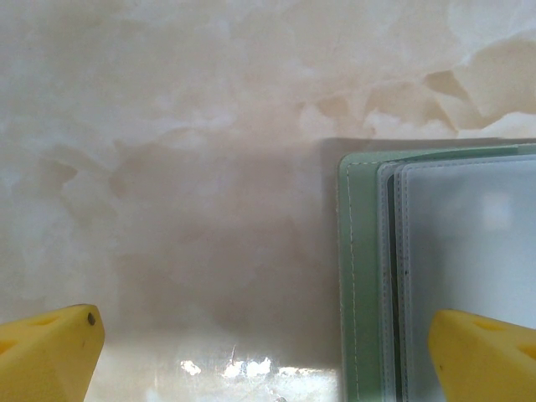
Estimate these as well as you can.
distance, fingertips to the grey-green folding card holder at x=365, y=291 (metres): 0.033
